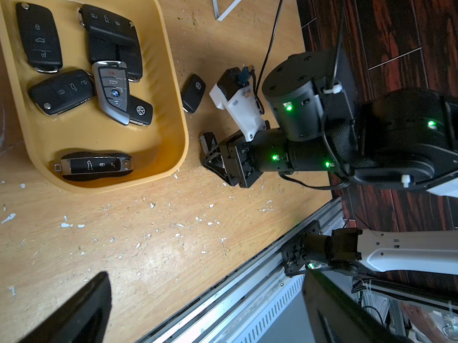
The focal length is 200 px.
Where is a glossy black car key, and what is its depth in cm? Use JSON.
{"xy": [82, 165], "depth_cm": 23.0}
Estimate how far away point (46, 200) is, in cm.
22.2
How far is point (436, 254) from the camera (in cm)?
31.6
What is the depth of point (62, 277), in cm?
22.4
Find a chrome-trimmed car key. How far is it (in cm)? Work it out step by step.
Pixel: (109, 71)
Endpoints: (107, 60), (117, 121)
Apparent size = sqrt((117 - 107)^2 + (121 - 60)^2) = 62 px
Actual size: about 7.4 cm
Depth = focal length * actual size / apparent size = 200 * 7.4 / 62 = 23.9 cm
